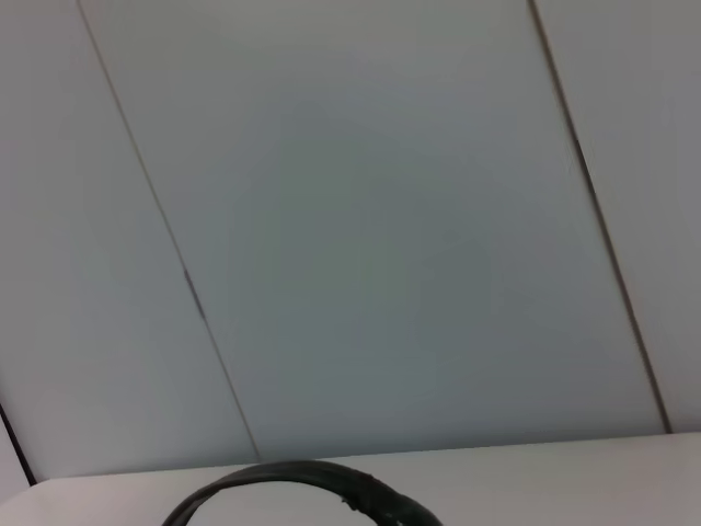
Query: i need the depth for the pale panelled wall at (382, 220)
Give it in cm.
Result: 52.4
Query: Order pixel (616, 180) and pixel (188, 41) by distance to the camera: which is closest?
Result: pixel (616, 180)
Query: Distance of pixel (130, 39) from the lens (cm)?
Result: 59.8
